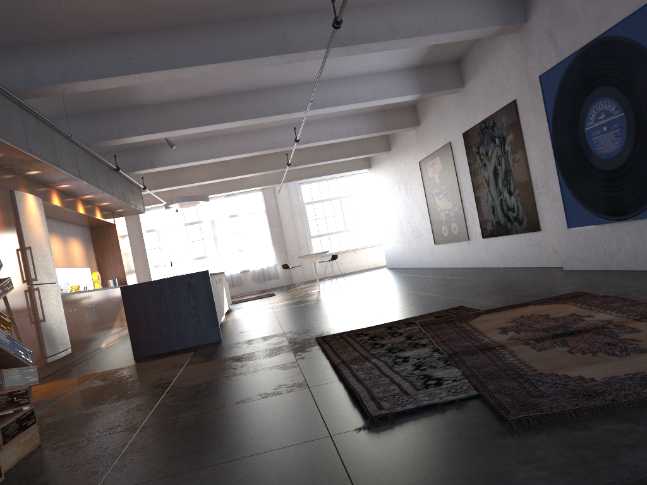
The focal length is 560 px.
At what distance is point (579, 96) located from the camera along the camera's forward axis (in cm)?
685

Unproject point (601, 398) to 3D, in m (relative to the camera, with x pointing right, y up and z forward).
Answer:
(1.10, -0.62, 2.41)

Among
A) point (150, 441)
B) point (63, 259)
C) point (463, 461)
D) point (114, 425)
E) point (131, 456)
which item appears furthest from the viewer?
point (63, 259)

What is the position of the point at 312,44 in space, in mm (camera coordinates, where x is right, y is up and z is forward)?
(-451, 2701, 7187)

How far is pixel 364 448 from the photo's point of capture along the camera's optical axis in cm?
244

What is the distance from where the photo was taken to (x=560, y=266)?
8.47 meters

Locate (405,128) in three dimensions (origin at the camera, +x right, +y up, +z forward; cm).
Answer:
(140, 303, 1342)

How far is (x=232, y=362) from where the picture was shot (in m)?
5.49

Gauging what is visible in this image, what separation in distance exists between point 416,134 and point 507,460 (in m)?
12.4

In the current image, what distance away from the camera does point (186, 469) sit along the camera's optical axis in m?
2.61

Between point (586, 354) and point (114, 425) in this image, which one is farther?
point (114, 425)

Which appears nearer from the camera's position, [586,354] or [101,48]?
[586,354]

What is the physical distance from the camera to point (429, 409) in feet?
9.20

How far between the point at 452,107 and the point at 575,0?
4738 millimetres

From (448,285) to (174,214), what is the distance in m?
14.3

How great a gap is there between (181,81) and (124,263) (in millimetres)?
5378

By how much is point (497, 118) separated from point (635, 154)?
3.69m

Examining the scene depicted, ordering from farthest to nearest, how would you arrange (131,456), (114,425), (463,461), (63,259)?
(63,259)
(114,425)
(131,456)
(463,461)

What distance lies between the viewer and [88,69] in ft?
22.1

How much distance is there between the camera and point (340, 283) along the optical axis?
1563 cm

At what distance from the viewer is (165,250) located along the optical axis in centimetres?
2056

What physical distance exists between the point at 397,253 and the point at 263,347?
12.0m

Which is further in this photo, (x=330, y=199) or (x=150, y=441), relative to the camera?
(x=330, y=199)
